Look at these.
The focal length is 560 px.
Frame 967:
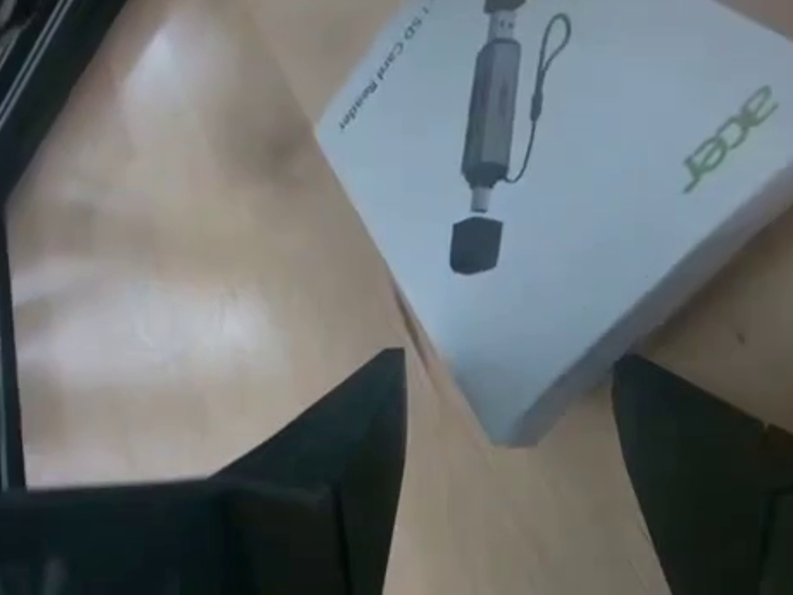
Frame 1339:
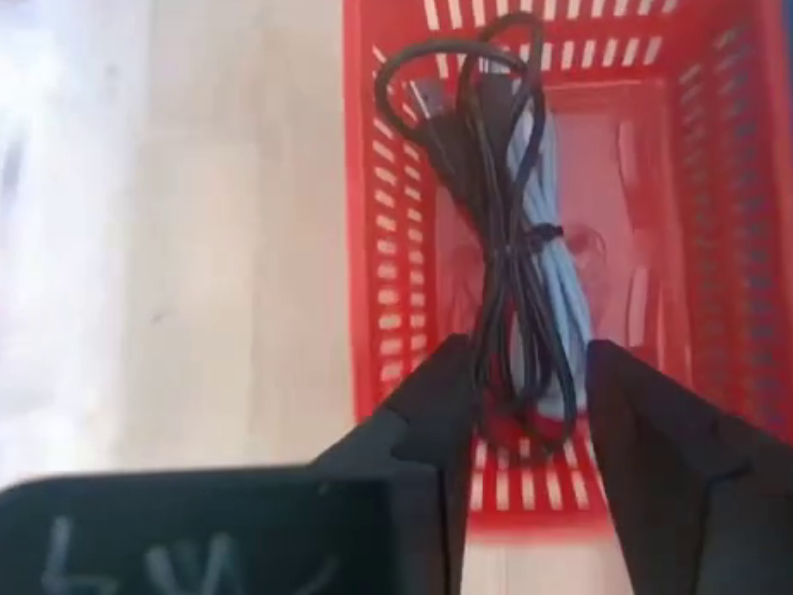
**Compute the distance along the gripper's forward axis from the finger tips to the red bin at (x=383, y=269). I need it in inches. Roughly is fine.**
2

